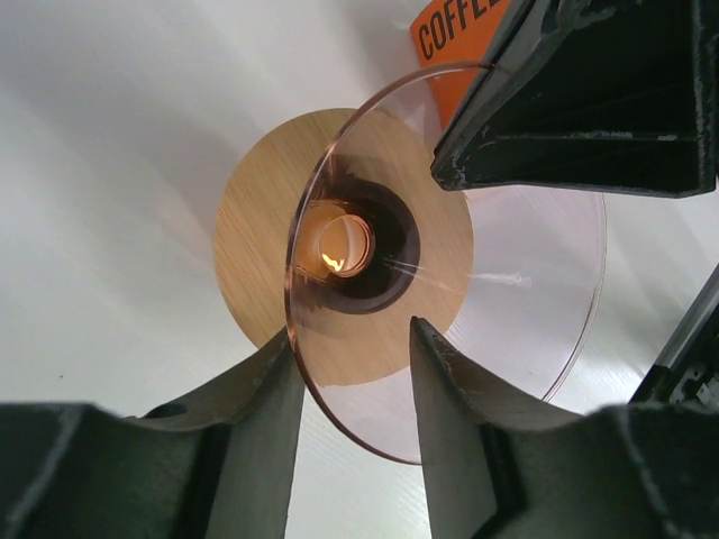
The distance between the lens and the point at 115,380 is 283 mm.
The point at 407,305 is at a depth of 202 mm.
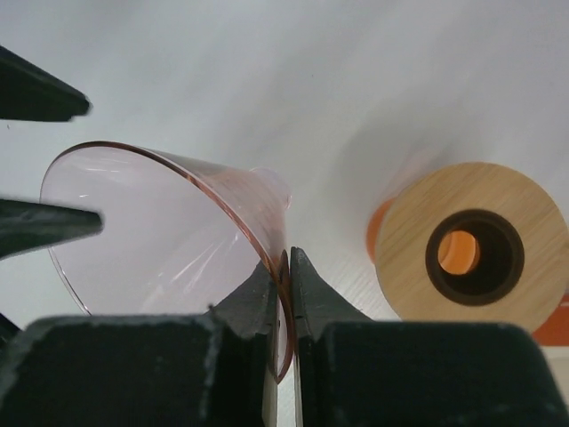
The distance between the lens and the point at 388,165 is 353 mm.
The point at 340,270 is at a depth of 358 mm.
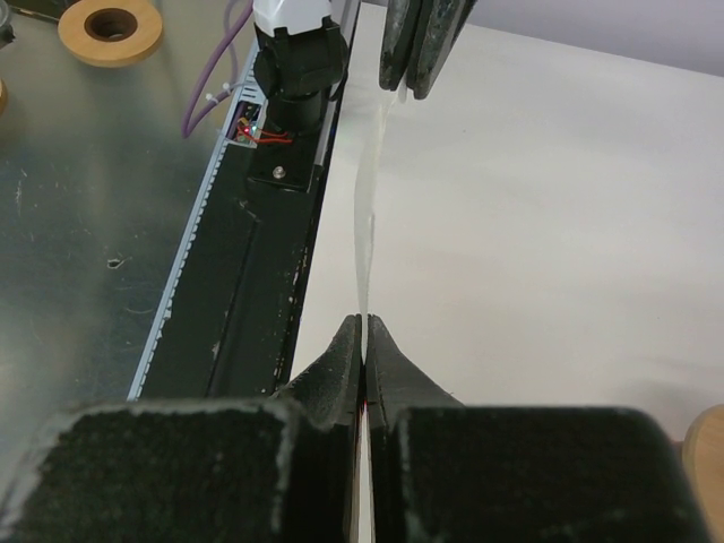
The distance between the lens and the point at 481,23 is 713 mm.
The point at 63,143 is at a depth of 502 mm.
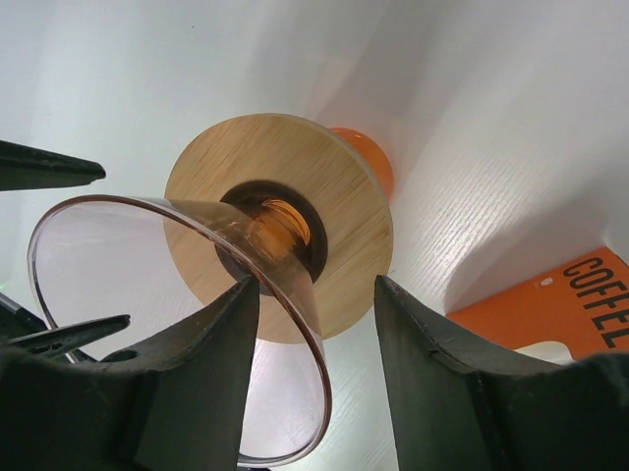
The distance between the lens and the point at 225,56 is 303 mm.
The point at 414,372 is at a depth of 84 mm.
